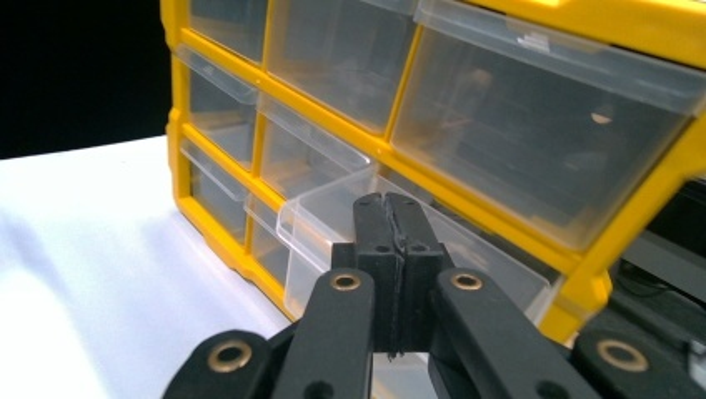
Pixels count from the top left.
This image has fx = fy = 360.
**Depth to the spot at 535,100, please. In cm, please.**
I'd estimate 15.8cm.

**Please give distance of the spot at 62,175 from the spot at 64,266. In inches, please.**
Straight line: 6.4in.

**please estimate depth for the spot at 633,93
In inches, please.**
5.0in from the camera.

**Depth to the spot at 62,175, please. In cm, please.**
Looks like 44.6cm.

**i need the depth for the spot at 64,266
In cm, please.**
34.4cm.

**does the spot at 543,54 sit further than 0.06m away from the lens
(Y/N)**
Y

